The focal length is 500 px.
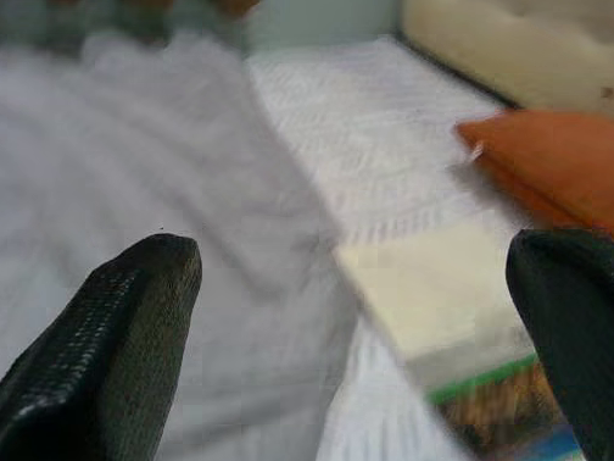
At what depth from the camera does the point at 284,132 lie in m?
0.747

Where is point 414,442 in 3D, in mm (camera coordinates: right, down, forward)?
(83, 163, 381)

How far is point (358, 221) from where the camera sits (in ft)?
1.961

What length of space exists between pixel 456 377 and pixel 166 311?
0.395 m

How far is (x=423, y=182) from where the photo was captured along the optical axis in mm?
671

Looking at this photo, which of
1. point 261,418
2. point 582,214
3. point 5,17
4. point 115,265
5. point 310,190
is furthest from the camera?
point 5,17

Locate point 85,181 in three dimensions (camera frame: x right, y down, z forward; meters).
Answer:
(-0.256, -0.057, 0.570)

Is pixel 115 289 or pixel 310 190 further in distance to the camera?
pixel 310 190

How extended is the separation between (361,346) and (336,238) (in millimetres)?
135

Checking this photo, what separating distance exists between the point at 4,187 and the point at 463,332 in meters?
0.513

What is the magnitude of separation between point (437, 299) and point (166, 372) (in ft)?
1.472

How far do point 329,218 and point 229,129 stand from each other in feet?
0.697

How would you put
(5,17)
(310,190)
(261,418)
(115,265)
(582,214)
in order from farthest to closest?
(5,17) → (310,190) → (582,214) → (261,418) → (115,265)

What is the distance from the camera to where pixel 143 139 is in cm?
63.6

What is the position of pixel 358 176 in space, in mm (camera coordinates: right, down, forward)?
(71, -75, 672)

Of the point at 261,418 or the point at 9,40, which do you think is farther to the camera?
the point at 9,40

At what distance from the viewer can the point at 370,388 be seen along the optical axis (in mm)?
414

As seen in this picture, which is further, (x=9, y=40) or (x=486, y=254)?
(x=9, y=40)

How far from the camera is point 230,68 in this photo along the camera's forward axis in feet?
2.722

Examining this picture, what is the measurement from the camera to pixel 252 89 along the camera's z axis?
0.805 m

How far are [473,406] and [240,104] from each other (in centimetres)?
53.7

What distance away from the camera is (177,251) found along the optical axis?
9.4 cm

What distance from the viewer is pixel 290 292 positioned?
441 millimetres
